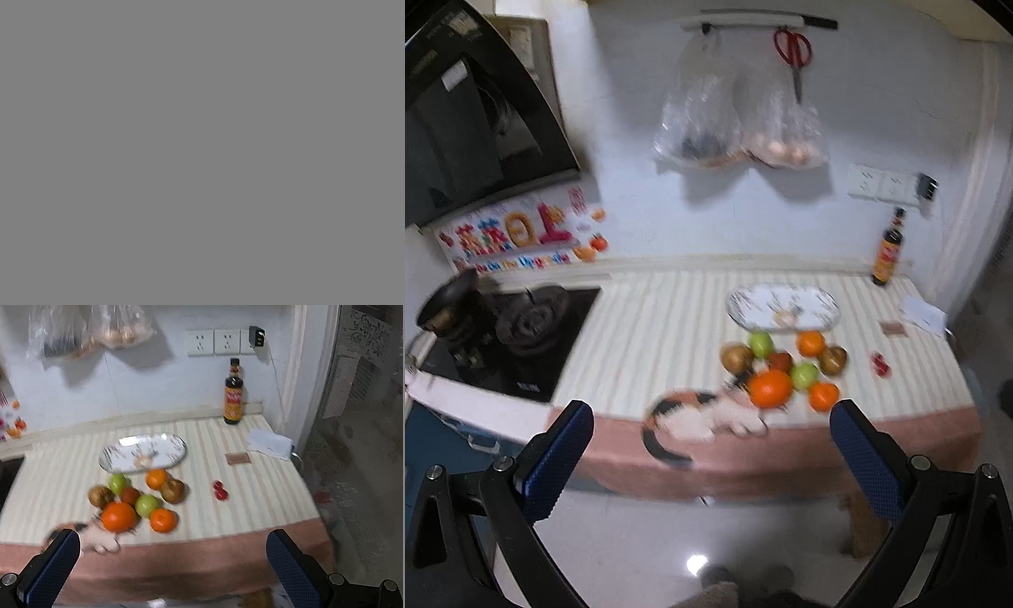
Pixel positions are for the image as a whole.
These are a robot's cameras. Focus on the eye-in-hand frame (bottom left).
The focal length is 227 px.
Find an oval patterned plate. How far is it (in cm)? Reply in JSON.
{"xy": [141, 451], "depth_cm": 73.6}
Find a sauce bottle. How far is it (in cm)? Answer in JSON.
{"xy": [233, 393], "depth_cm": 70.7}
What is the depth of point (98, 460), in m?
0.70
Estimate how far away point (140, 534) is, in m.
0.54
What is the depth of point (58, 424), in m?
0.81
